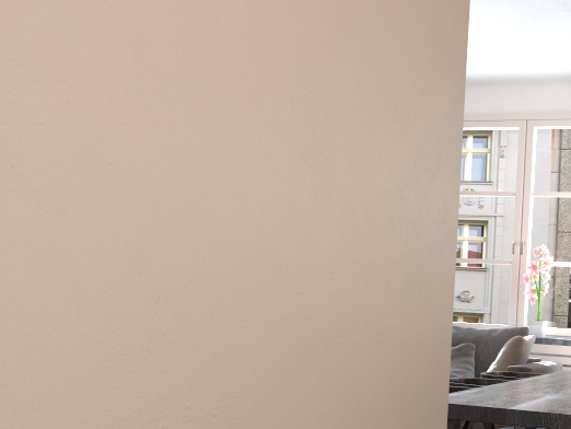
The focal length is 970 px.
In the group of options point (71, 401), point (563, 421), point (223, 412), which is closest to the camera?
point (71, 401)

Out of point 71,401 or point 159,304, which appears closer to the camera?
point 71,401

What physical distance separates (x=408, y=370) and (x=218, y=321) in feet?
1.46

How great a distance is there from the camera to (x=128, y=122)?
65cm

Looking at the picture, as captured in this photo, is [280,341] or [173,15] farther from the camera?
[280,341]

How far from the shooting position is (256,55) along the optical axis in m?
0.80

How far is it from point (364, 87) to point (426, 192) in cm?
22

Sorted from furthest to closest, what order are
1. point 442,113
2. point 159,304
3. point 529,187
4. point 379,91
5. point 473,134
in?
point 473,134 → point 529,187 → point 442,113 → point 379,91 → point 159,304

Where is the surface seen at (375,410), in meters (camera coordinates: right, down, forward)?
(0.10, 0.21, 1.04)

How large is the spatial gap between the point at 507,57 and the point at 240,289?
6.37 metres

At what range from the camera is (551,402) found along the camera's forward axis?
9.90 ft

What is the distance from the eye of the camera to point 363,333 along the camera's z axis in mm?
1007

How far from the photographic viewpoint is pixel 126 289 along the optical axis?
0.65 m

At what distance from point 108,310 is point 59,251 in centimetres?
6

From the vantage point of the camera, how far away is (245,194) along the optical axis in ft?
2.57

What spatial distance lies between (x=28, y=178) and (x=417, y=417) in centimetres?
72

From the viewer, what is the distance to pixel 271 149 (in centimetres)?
82

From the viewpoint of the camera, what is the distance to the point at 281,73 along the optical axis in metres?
0.84

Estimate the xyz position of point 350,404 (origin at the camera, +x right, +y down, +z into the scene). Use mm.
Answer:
(66, 194, 979)

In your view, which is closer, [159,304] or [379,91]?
[159,304]

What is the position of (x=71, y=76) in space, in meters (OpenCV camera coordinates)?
(-0.13, -0.08, 0.60)

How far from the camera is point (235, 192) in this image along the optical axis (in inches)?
30.3

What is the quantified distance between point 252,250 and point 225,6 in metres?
0.19
